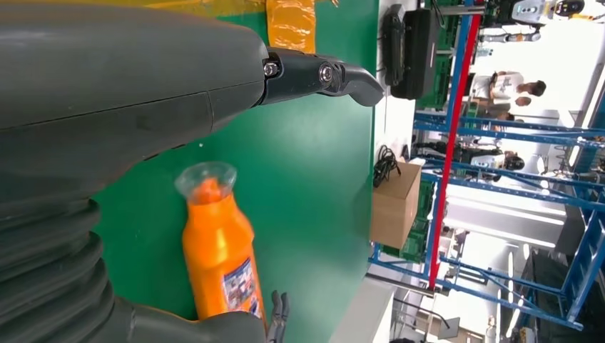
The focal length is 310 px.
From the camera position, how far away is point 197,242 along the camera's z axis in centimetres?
33.8

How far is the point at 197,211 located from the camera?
13.17 inches

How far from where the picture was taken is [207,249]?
33.8 cm

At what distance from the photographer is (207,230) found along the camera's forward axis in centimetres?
33.7

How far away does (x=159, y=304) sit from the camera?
353 mm

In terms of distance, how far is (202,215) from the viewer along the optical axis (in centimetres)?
33.5

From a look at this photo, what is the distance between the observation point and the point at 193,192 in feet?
1.086
